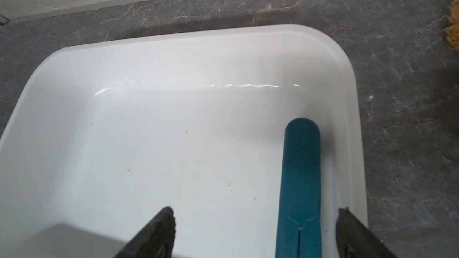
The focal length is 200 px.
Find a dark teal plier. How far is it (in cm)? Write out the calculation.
Location: (298, 237)
Edge pixels: (279, 199), (320, 199)
Size in pixels = 320 - 279 = 41 px
Real size ≈ 3.2 cm
Distance from the camera = focal length · real size / size in pixels = 200 · 3.2 / 41 = 15.6 cm
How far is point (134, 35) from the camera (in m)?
0.312
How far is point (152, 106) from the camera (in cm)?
25.1
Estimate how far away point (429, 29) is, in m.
0.202
